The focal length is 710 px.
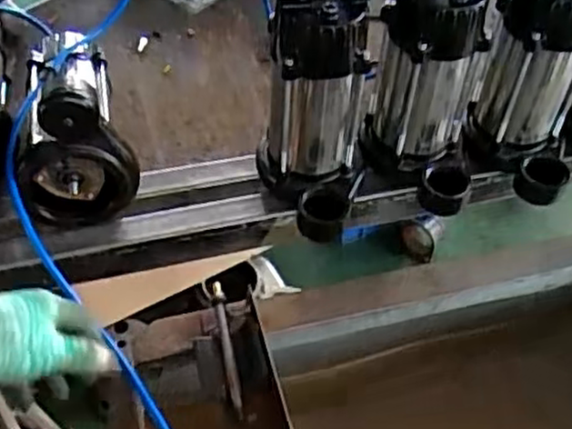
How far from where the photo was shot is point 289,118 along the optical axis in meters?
0.731

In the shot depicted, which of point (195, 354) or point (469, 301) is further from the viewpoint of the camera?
point (469, 301)

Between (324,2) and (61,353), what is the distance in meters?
0.383

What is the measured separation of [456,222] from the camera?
1.972 meters

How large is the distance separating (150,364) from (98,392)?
2.522ft

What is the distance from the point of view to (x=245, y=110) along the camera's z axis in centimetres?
92.2

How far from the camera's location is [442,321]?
31.62 inches

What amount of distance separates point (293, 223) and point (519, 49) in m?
0.308

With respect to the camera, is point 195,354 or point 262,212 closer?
point 195,354

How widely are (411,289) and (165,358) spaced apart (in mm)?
256

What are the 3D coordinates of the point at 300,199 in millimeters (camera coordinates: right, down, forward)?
(16, -16, 752)

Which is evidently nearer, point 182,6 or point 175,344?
point 175,344

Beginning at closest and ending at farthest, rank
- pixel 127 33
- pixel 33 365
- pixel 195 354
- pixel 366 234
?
pixel 33 365 < pixel 195 354 < pixel 127 33 < pixel 366 234

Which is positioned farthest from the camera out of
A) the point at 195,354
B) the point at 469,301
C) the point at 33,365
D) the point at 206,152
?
the point at 206,152

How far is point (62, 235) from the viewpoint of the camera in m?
0.759

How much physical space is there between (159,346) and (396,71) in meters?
0.389

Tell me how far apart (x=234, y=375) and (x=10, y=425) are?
685 millimetres

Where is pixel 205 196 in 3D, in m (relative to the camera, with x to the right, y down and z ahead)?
(-0.091, -0.020, 0.808)

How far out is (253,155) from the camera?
32.90 inches

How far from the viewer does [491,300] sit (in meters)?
0.778

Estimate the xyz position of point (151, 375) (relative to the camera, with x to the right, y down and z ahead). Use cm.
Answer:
(-12.8, 15.3, 68.6)

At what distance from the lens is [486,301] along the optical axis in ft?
2.549

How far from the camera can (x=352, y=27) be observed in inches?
25.47
